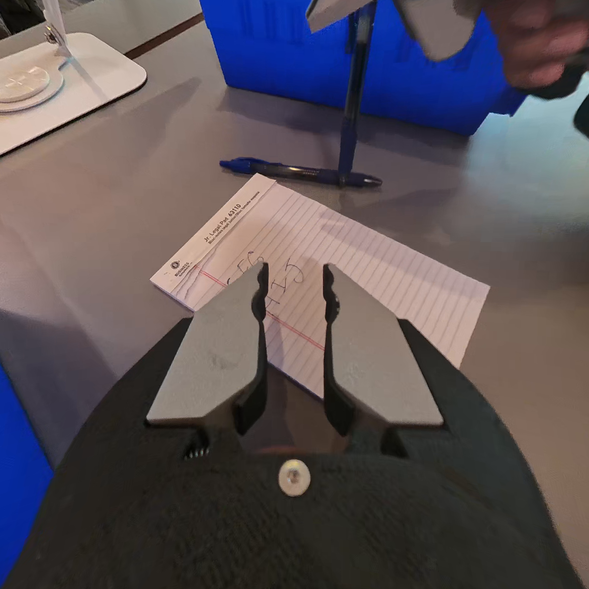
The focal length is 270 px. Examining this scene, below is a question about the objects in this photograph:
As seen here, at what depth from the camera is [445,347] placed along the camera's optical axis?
0.172 metres

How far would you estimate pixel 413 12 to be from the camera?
0.399 ft

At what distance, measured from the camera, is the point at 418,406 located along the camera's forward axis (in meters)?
0.067

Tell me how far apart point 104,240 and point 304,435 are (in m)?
0.206

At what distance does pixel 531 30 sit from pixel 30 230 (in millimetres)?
351

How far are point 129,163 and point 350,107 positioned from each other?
7.99 inches

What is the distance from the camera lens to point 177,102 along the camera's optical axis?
0.942 ft

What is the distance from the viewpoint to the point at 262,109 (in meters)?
0.280

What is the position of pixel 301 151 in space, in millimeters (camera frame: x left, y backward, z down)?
(-7, -253, -136)

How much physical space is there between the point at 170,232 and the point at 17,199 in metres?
0.142

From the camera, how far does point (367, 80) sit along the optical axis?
0.239m

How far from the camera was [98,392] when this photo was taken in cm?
16.5

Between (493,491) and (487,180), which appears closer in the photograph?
(493,491)

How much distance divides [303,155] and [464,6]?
148 mm

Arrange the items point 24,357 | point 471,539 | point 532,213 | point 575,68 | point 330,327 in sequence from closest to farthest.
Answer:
point 471,539, point 330,327, point 575,68, point 24,357, point 532,213

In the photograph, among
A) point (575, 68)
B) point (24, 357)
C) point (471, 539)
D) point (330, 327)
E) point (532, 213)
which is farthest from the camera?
point (532, 213)

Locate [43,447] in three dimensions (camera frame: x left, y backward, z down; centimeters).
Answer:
(14.0, -15.4, 8.5)

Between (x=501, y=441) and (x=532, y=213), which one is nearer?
(x=501, y=441)

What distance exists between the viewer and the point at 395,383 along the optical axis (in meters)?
0.072

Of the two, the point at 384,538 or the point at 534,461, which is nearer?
the point at 384,538

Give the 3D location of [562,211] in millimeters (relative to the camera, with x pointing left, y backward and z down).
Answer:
(-220, -217, -69)

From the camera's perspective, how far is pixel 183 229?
0.709ft

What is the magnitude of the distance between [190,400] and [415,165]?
0.263 m
